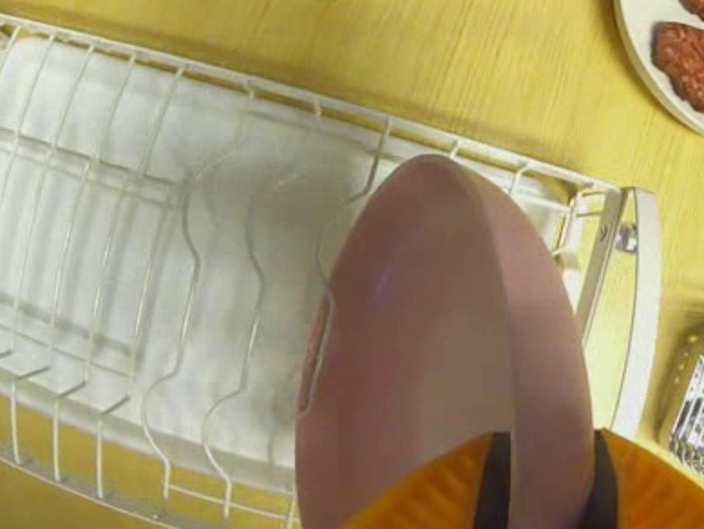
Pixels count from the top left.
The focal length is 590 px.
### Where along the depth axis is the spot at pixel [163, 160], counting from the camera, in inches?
around 13.0 inches

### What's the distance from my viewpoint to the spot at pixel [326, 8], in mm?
around 322 millimetres

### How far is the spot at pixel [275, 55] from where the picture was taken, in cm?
around 32.4 centimetres

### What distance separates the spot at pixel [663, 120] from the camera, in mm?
around 319 millimetres

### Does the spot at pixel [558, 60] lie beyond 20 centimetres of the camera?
yes

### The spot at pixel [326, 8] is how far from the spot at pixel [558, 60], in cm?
around 14.6 centimetres

